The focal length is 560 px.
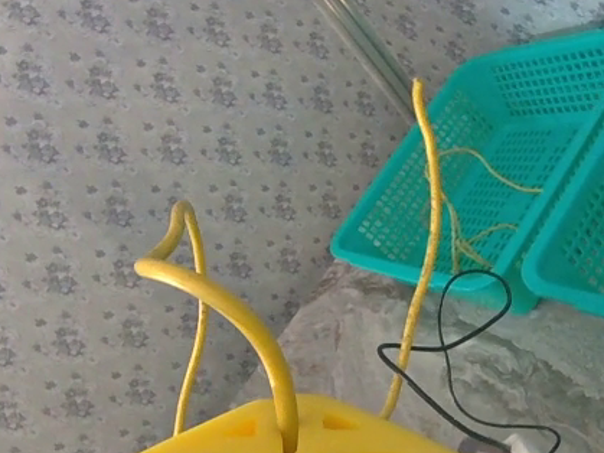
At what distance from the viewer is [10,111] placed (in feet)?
2.242

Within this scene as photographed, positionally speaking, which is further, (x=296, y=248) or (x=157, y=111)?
(x=296, y=248)

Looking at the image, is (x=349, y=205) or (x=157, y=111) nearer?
(x=157, y=111)

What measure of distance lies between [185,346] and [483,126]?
534mm

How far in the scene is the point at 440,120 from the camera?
0.764 meters

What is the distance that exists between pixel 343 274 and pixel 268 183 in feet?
0.600

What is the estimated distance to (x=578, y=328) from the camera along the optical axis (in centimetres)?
53.1

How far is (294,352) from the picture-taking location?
790mm

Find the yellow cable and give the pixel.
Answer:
(228, 299)

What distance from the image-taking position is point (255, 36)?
84.2cm

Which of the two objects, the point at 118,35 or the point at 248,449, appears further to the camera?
the point at 118,35

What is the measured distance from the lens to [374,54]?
3.054ft

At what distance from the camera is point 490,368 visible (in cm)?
56.6

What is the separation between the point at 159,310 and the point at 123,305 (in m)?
0.053

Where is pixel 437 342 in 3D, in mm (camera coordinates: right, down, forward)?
(150, 129, 633)

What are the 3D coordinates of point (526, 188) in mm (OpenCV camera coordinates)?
(270, -46, 684)

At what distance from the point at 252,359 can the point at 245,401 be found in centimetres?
10.4

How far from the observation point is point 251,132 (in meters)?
0.854
